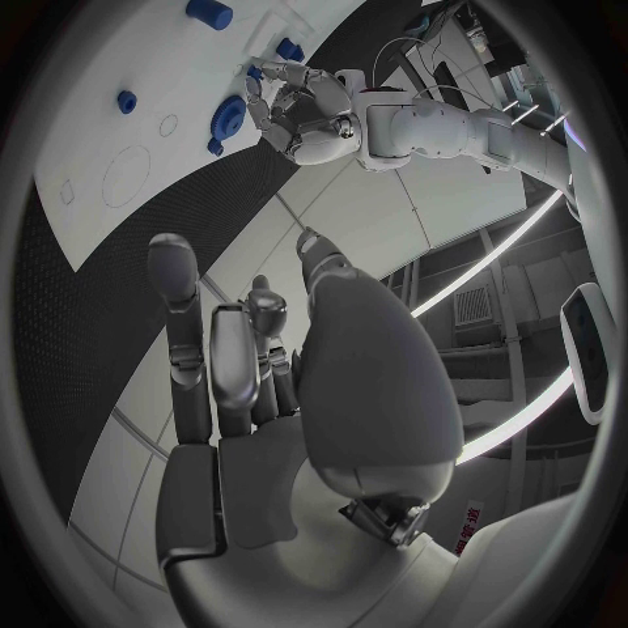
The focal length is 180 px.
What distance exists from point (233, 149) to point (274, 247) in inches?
45.25

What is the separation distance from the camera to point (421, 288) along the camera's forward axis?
3.189m

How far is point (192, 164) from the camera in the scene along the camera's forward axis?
0.197 meters

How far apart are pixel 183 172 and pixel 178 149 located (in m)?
0.046

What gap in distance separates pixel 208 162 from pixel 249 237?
1.106 m

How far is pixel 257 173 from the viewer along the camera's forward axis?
0.504 meters

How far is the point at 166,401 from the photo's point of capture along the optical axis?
964 millimetres

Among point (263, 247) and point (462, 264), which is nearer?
point (263, 247)

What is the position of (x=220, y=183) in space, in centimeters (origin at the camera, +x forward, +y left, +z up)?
(34.1, 21.0, 24.0)

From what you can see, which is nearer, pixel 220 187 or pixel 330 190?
pixel 220 187

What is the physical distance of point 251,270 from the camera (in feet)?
4.405

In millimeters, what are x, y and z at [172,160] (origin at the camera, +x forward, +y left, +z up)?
(152, 178, 156)

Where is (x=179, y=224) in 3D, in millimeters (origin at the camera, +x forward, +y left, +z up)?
(293, 273, 146)

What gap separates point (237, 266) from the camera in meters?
1.266

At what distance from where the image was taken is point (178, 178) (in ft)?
0.621

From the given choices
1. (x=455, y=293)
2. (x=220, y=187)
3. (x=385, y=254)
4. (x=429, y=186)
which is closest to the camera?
(x=220, y=187)

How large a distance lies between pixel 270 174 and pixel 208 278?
79.9 centimetres

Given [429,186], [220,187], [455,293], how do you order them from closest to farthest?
[220,187] < [429,186] < [455,293]

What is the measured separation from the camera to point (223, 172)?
0.312m

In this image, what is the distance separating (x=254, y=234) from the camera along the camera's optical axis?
127.5 centimetres

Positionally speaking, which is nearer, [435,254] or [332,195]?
[332,195]

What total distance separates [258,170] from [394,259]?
1342 millimetres

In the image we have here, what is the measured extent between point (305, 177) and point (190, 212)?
1236mm
